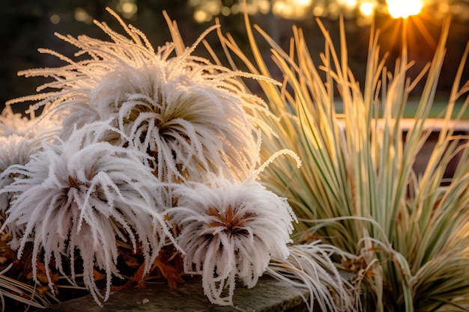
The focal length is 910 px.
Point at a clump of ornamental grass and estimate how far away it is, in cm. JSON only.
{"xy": [156, 102], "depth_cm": 81.6}
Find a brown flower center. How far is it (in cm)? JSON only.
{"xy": [231, 221], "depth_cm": 76.5}
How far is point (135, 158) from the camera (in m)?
0.765
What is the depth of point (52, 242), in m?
0.737
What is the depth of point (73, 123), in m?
0.848
